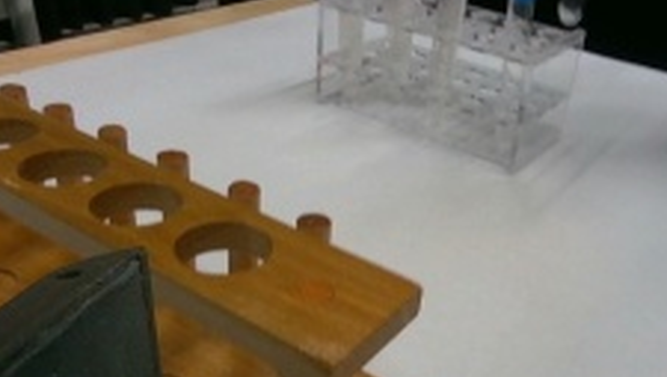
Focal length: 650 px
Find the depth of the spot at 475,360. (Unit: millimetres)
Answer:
The spot at 475,360 appears at a camera distance of 244 millimetres.
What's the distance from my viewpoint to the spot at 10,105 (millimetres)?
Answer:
From where the picture was taken, the spot at 10,105 is about 220 millimetres away.
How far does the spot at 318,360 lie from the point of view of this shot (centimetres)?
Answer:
The camera sees the spot at 318,360 at a depth of 12.4 centimetres.
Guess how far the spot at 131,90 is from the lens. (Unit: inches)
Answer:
The distance between the lens and the spot at 131,90 is 18.3 inches.
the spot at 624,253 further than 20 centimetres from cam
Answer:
yes
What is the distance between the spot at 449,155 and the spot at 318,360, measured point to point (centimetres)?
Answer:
Straight-line distance, the spot at 449,155 to the spot at 318,360: 29.3 centimetres.
